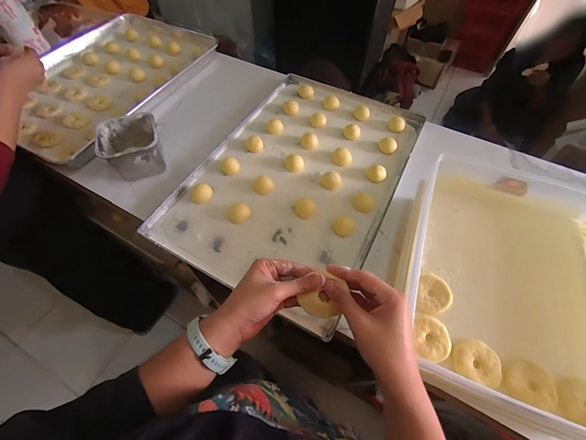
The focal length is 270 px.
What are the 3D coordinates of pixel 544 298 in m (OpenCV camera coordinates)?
(0.378, 0.117, 0.413)

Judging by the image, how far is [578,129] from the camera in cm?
114.3

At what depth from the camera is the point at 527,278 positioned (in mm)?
428

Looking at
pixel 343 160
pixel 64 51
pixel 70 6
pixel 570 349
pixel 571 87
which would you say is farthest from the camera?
pixel 571 87

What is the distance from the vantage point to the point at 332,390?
3.187 feet

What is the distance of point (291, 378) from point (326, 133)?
2.886ft

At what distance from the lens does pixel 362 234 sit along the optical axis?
54.9 cm

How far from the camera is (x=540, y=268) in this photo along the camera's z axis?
0.44 metres

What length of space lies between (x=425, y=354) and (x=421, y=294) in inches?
3.23

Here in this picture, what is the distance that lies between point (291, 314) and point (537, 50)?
1.92m

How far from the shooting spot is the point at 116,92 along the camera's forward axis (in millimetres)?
772

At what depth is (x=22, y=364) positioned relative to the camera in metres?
1.17

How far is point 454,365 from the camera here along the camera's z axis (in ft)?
1.19

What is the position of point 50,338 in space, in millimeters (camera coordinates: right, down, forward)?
(-1067, 520, 1209)

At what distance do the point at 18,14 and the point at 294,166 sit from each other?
0.82 metres

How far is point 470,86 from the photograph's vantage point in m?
2.03

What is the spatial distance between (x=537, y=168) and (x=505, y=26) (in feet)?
6.42

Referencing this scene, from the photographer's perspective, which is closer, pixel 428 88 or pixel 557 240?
pixel 557 240

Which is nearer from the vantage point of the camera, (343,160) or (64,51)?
(343,160)

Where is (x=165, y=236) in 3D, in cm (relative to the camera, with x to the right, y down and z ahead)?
(-24.8, 3.2, 53.5)

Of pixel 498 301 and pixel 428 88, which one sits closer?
pixel 498 301

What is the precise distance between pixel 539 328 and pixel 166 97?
0.91 m

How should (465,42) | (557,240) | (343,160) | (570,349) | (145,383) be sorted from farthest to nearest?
(465,42), (343,160), (557,240), (570,349), (145,383)
